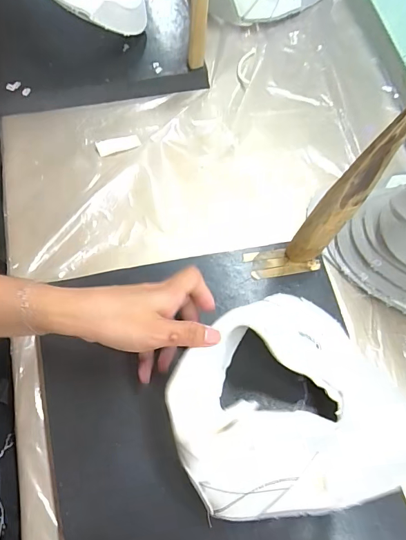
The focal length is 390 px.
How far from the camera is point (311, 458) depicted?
1.064ft

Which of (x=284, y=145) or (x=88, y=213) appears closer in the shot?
(x=88, y=213)

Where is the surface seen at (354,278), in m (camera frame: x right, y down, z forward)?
(0.166, 0.012, 0.452)

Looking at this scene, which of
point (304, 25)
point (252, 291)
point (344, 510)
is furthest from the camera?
point (304, 25)

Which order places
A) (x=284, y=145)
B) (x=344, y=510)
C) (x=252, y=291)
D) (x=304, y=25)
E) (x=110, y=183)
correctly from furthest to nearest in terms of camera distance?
1. (x=304, y=25)
2. (x=284, y=145)
3. (x=110, y=183)
4. (x=252, y=291)
5. (x=344, y=510)

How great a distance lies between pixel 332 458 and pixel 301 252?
196 mm

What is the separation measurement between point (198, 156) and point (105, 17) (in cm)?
19.1

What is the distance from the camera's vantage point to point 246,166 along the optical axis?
0.51m

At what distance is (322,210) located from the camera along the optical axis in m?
0.35

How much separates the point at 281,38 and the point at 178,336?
0.51 metres

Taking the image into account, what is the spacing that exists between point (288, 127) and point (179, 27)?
20.4 centimetres

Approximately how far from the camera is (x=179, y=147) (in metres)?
0.51

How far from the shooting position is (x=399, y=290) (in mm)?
427

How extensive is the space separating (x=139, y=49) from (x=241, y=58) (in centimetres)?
14.3

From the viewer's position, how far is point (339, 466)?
33.1 cm

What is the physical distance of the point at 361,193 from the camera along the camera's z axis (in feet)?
1.10

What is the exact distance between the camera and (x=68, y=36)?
1.692 ft

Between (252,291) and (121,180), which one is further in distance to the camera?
(121,180)

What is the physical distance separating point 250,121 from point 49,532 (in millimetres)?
523

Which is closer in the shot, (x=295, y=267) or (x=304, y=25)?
(x=295, y=267)

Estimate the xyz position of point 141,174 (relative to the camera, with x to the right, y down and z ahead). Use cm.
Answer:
(-7.8, -11.7, 48.5)

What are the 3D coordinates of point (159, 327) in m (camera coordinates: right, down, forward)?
(-0.034, 0.044, 0.293)

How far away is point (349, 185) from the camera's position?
1.048 feet
